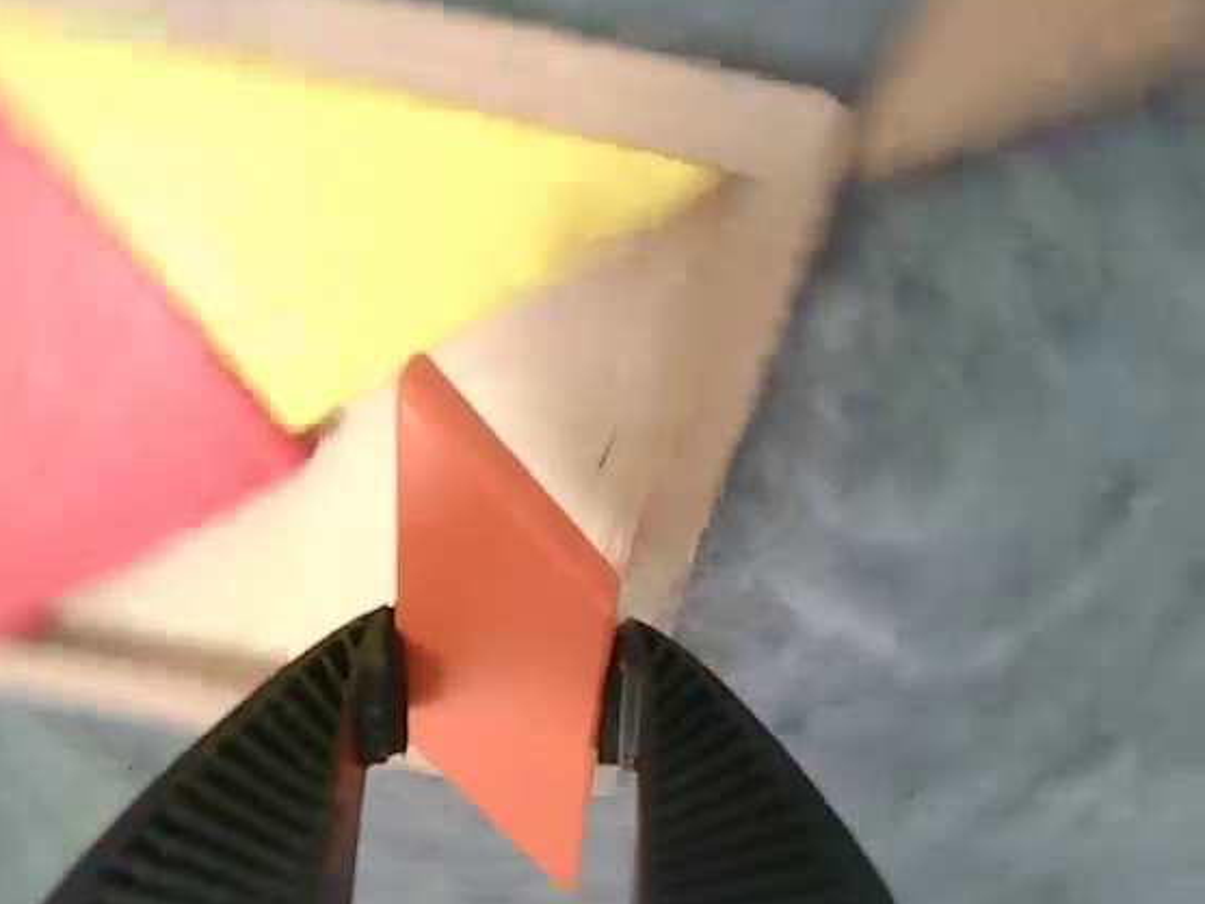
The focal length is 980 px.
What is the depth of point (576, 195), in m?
0.13
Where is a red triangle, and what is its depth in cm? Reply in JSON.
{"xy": [81, 429], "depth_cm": 14.9}
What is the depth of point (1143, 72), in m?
0.13
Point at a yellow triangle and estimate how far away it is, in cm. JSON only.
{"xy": [319, 256], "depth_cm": 13.5}
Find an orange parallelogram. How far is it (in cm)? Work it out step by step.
Location: (496, 602)
Edge pixels: (396, 622), (615, 622)
Size in the image = 615 - 396 = 219 px
Actual size: about 2.8 cm
Distance = focal length * actual size / size in the image = 980 * 2.8 / 219 = 12.5 cm
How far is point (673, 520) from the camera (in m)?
0.15
